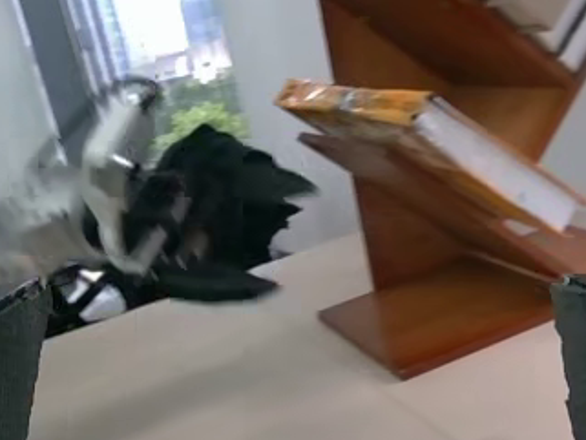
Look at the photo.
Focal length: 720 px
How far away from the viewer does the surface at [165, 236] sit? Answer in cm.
41.4 cm.
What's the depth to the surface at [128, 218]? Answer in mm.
399 mm.
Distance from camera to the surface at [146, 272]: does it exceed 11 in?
Yes.
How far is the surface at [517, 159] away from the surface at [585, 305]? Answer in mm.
383 mm.
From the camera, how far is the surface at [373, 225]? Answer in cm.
67.3 cm.
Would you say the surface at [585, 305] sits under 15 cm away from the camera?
Yes.
